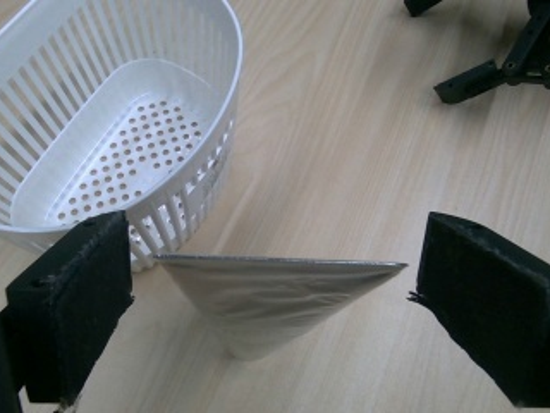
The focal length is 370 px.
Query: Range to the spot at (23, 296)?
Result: 6.0 cm
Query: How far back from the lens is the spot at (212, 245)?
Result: 23.8 cm
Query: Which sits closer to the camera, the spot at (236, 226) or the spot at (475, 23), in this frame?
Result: the spot at (236, 226)
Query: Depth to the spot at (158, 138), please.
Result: 26.1 cm
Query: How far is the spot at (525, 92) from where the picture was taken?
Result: 31.7 cm
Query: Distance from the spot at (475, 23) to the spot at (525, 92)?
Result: 7.9 cm
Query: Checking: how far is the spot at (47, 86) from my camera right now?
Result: 20.0 cm
